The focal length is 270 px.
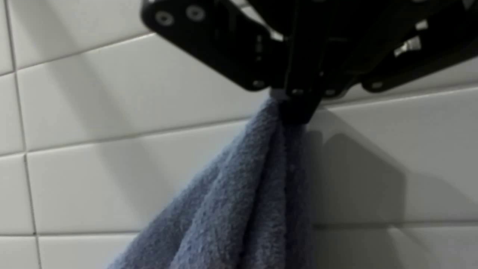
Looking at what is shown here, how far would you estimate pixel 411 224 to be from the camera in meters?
0.134

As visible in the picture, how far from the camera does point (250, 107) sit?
0.148 meters
